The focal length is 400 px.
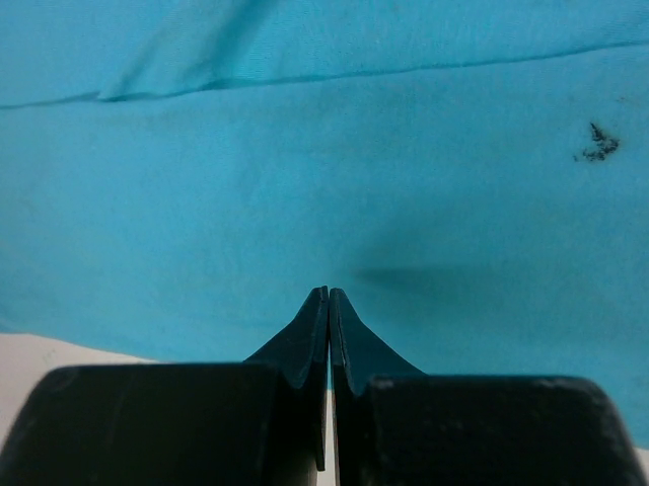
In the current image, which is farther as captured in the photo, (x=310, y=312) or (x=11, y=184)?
(x=11, y=184)

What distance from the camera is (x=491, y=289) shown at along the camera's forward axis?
152 mm

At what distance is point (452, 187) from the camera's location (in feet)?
0.47

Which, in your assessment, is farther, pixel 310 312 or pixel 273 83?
pixel 273 83

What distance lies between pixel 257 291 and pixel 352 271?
0.05 meters

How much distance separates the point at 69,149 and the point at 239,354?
13.0cm

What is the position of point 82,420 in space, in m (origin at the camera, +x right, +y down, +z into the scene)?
(-0.020, 0.013, 0.031)

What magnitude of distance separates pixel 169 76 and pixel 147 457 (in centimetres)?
16.3

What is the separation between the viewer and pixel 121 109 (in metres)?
0.17

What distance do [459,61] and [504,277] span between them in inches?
3.07

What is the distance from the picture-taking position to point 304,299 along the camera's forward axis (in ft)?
0.59

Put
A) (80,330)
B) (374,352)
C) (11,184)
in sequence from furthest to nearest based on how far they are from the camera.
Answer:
(80,330) > (11,184) > (374,352)

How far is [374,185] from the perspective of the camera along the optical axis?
15.1cm

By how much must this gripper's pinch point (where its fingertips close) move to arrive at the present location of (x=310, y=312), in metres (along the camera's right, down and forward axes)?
(-0.005, 0.000, -0.033)

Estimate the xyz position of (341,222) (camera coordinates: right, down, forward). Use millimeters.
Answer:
(3, -11, 160)

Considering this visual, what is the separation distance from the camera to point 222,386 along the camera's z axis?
1.29 inches

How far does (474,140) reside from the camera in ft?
0.44

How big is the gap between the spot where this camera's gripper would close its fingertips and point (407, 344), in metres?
0.05

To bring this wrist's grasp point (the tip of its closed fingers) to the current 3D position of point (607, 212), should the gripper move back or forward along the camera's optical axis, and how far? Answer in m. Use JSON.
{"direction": "back", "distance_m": 0.019}

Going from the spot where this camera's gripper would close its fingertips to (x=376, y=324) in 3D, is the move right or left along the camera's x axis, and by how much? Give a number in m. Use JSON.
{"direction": "right", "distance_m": 0.020}

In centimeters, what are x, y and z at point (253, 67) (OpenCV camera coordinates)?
(-3.0, -6.8, 14.8)

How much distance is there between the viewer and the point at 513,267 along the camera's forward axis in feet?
0.48

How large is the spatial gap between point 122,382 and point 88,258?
211mm

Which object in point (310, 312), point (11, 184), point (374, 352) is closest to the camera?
point (374, 352)

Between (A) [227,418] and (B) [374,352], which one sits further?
(B) [374,352]

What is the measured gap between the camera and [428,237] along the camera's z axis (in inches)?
5.97

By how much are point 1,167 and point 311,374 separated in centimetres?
22.6
